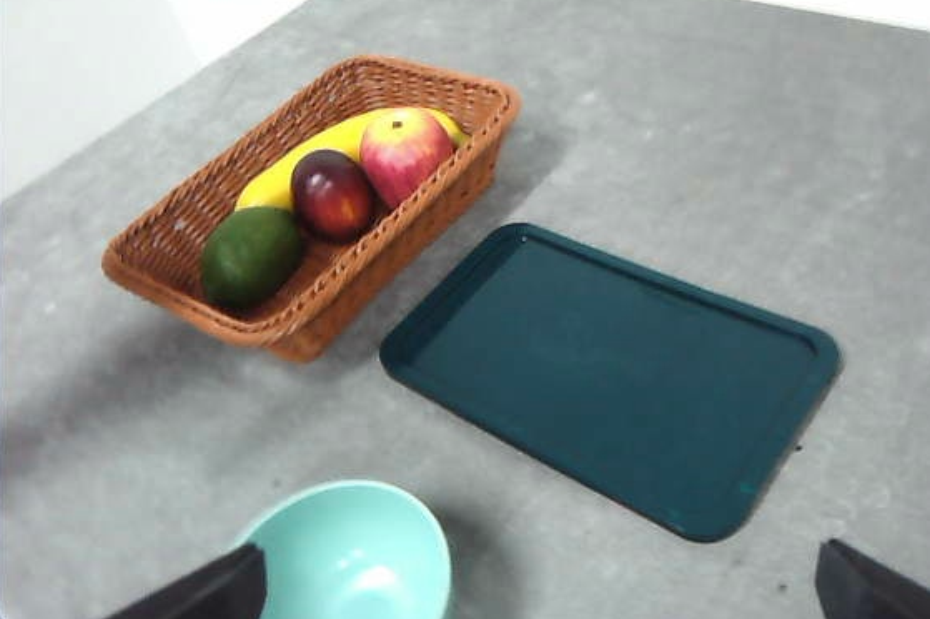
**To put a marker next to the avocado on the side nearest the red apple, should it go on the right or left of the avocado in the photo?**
Right.

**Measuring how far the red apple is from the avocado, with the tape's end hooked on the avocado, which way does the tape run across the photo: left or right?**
Right.

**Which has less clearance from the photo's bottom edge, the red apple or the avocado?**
The avocado.

